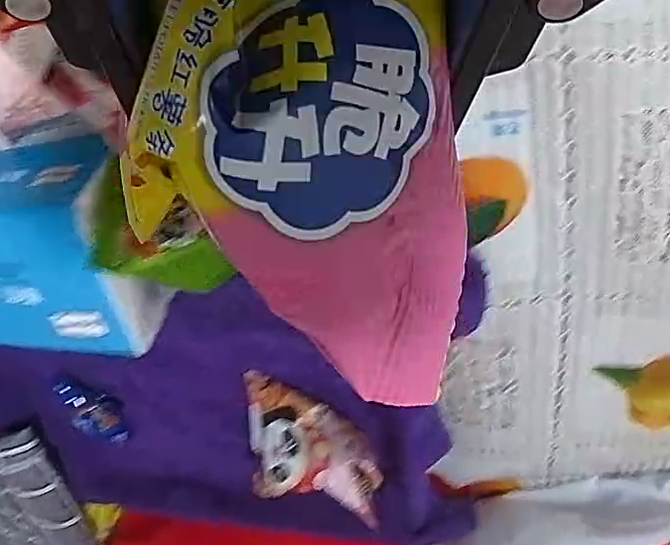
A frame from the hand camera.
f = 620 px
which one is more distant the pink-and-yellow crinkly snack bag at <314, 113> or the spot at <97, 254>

The spot at <97, 254>

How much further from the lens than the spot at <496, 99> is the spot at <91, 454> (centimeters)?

22.8 cm

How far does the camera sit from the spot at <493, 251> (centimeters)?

27.4 cm

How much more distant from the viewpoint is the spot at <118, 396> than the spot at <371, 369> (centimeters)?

29.1 cm

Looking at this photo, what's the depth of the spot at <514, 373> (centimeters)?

32.0 cm

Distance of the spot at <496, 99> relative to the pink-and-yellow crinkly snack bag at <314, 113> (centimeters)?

16.6 cm

